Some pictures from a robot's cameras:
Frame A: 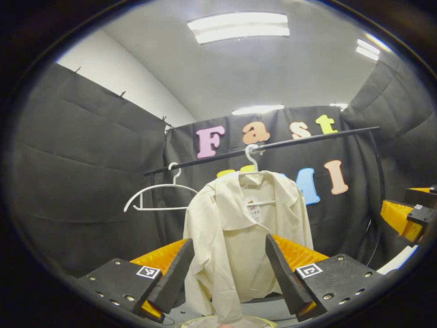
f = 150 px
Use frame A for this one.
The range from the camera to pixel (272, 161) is 108 cm.
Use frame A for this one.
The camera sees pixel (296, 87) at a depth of 202 cm.
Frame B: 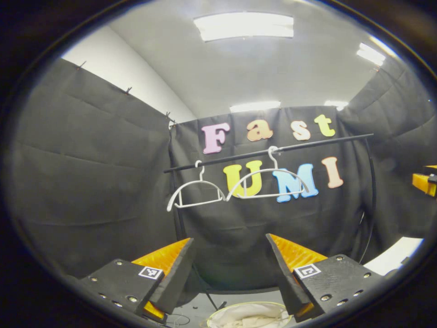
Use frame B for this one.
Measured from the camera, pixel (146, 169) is 113 cm away.
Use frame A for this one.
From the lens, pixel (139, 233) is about 85 cm away.
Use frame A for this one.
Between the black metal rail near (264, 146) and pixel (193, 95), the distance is 288 cm.
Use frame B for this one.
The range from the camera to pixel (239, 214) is 112 cm.
